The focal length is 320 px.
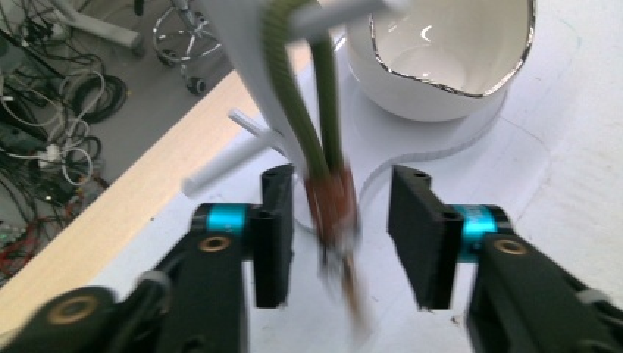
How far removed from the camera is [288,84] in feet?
0.337

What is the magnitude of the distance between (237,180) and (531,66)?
0.294 m

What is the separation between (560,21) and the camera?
0.310 meters

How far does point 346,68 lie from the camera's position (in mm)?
311

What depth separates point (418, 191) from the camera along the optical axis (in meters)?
0.090

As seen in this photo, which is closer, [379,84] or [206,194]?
[379,84]

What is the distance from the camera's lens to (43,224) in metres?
1.086

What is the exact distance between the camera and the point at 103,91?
1.279m

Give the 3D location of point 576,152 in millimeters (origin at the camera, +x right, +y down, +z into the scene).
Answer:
(217, -20, 259)

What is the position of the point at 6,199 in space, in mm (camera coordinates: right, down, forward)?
(-1082, 81, 1123)

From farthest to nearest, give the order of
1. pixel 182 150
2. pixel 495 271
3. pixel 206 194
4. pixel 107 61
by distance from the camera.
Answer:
pixel 107 61, pixel 182 150, pixel 206 194, pixel 495 271

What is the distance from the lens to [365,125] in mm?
282

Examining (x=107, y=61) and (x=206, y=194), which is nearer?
(x=206, y=194)

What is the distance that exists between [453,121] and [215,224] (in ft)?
0.811

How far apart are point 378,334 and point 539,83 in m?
0.262

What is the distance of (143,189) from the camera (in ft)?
1.097

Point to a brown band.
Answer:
(331, 206)

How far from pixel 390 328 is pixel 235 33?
22.1 centimetres
